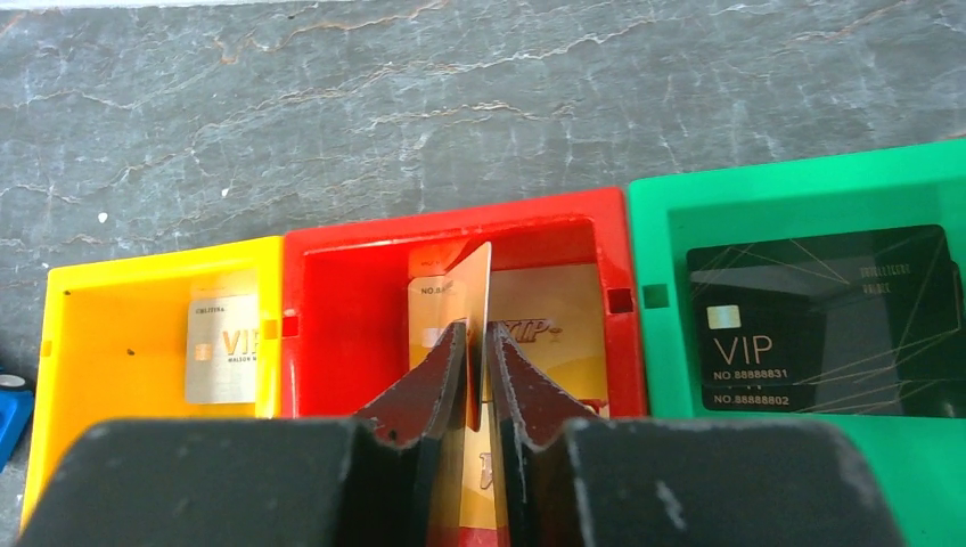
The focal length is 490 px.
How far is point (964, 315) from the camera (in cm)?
16.7
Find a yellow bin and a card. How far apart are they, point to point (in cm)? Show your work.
Yellow bin: pixel (125, 359), depth ≈ 22.9 cm
Card: pixel (823, 308), depth ≈ 18.0 cm
Difference across the image ≈ 29.5 cm
Depth difference = 22.9 − 18.0 = 4.9 cm
Distance = √(difference across the image² + depth difference²) = √(29.5² + 4.9²) = 29.9 cm
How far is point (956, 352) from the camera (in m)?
0.166
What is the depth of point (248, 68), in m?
0.303
